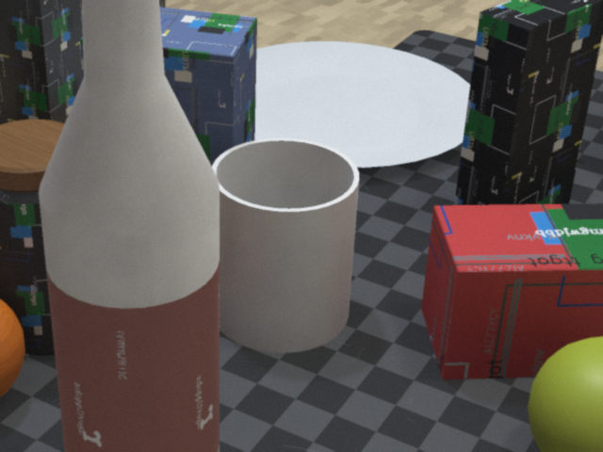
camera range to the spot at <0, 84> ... 79.8 cm
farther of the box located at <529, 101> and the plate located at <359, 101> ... The plate
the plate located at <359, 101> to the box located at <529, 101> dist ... 26.8 cm
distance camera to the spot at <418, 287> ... 73.7 cm
